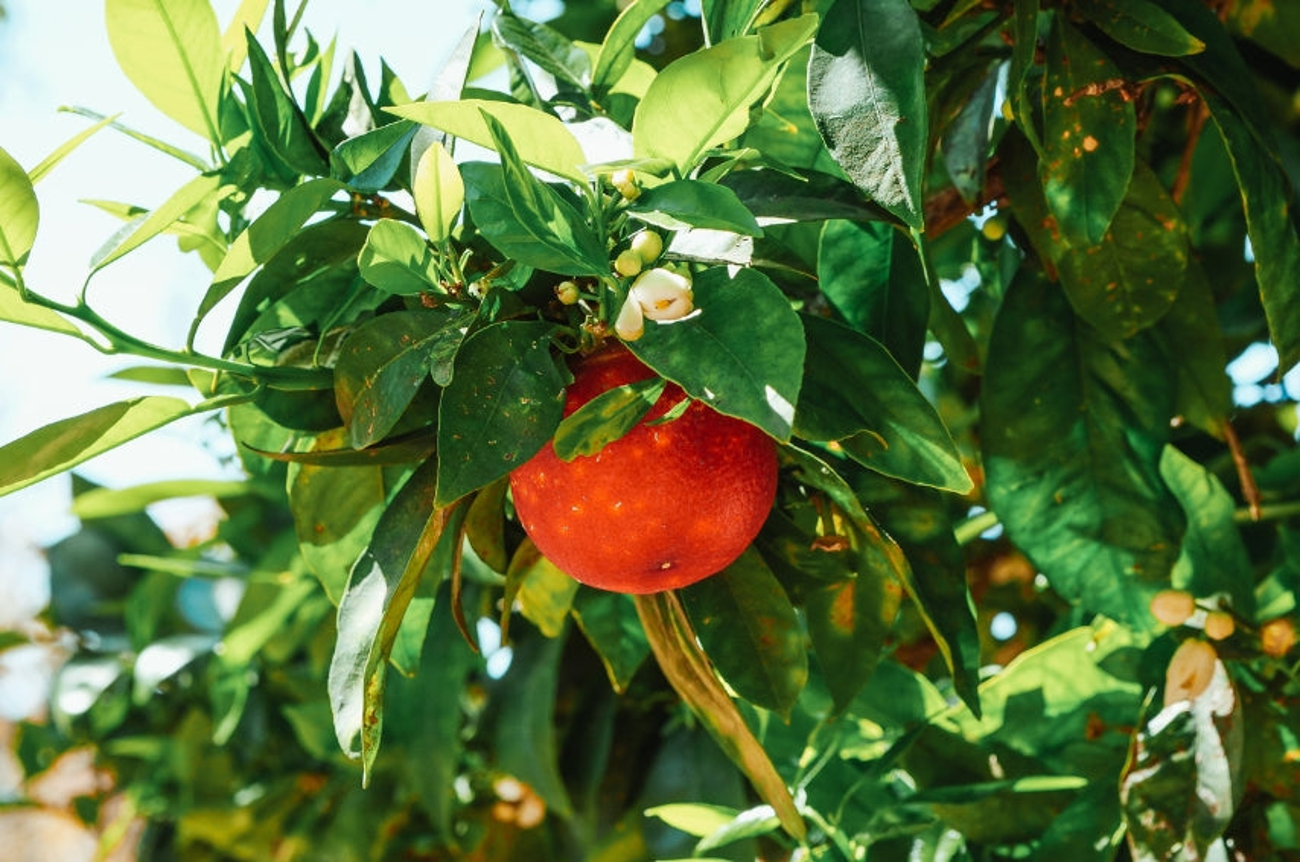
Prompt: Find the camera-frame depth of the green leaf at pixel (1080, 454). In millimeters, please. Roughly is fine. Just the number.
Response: 600

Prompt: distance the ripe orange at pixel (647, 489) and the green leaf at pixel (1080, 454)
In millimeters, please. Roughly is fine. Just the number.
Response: 180

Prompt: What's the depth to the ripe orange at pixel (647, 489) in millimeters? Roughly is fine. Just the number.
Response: 482

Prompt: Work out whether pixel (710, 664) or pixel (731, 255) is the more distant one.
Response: pixel (710, 664)

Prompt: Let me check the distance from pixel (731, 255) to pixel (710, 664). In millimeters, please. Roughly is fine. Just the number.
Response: 153

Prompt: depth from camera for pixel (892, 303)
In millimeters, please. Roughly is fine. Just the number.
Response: 553

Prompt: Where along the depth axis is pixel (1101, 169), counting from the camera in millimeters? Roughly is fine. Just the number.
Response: 539

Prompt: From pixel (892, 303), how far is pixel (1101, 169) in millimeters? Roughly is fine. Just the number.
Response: 69

